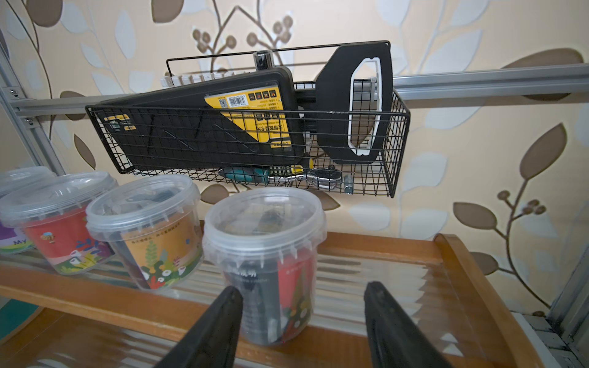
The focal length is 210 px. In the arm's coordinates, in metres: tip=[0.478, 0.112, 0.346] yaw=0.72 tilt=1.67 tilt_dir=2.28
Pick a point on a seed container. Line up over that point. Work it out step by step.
Seed container: at (264, 261)
Where the gripper would land: (307, 358)
Offset right in the image ≈ -0.015 m
Offset up in the image ≈ 0.007 m
Image right, in the arm's axes = (cos(yaw), sin(yaw)) = (cos(0.72), sin(0.72)) = (0.752, 0.659)
Image up, in the arm's axes = (-sin(yaw), cos(yaw)) = (-0.659, 0.752)
Move = offset right × image right + offset up × image up = -0.015 × (0.752, 0.659) + 0.007 × (-0.659, 0.752) = (-0.016, -0.005) m
Goal = tip + move = (0.478, 0.112) + (-0.016, -0.005) = (0.462, 0.107) m
Length of the move = √((-0.016)² + (-0.005)²) = 0.017 m
Already lined up (within 0.02 m)? 0.017 < 0.02, so yes
